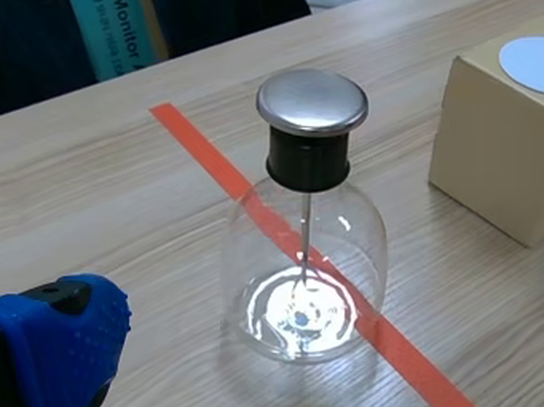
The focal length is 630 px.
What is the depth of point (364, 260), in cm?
32.9
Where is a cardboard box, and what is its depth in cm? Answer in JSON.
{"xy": [522, 155], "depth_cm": 39.6}
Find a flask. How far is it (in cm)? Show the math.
Location: (295, 296)
Edge pixels: (230, 217), (380, 217)
Span in the image = 380 − 230 = 150 px
Real span ≈ 7.9 cm
Distance = focal length × real span / span in the image = 630 × 7.9 / 150 = 33.2 cm
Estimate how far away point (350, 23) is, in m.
0.617
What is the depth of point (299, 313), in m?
0.337
